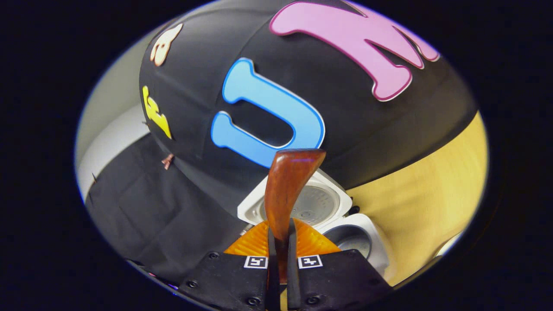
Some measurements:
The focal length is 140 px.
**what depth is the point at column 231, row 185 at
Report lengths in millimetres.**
It's about 662 mm away.

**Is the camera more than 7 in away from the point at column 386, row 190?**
yes

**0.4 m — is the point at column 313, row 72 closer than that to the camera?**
yes

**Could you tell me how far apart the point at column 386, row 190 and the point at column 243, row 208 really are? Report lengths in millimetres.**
Approximately 527 mm.

